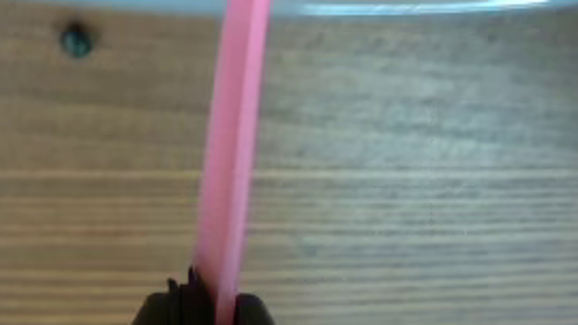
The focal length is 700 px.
> is the surface at [352, 281] behind the surface at [129, 114] depth-wise
True or false?
True
> depth of the surface at [153, 174]
Measure in millimetres. Reply in plain English.
Close to 233 millimetres.
> What's nearer the camera in this picture, the surface at [275, 240] or the surface at [58, 52]? Reply in plain English.
The nearer one is the surface at [58, 52].
> How far does the camera sit from the surface at [116, 313], in millimetres? Reply in plain English.
Close to 275 millimetres.
